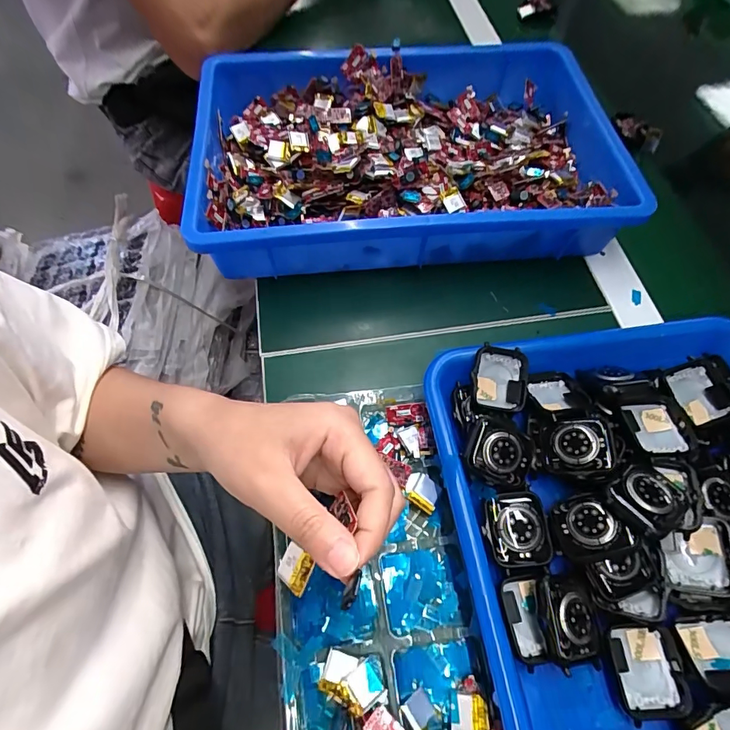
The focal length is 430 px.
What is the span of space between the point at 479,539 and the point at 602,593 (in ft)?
0.233

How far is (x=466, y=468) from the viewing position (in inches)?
10.22

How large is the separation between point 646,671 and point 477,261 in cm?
29.6

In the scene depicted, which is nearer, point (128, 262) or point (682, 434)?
point (682, 434)

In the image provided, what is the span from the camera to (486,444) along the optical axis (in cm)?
25.9

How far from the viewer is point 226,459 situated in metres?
0.199

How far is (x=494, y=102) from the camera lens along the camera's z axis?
451mm

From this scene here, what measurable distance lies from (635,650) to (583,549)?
0.061 meters

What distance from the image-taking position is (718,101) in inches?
42.69

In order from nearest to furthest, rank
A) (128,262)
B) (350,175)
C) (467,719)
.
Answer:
1. (467,719)
2. (350,175)
3. (128,262)

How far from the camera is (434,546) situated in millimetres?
269

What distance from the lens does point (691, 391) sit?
28.6cm

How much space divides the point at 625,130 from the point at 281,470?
531 millimetres

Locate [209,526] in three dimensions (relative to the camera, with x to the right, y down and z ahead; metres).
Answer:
(-0.157, 0.163, 0.433)

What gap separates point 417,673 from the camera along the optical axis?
24.0 cm

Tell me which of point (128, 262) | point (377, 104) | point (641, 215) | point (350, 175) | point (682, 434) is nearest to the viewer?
point (682, 434)

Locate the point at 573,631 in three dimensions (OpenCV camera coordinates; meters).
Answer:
(0.109, 0.139, 0.224)

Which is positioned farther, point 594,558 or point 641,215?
point 641,215

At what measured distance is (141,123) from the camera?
2.670ft

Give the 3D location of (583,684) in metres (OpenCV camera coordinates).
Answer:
(0.116, 0.170, 0.228)

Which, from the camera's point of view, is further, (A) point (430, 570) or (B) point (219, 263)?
(B) point (219, 263)

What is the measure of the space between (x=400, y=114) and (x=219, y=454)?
0.389m

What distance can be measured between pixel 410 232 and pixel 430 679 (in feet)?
0.932
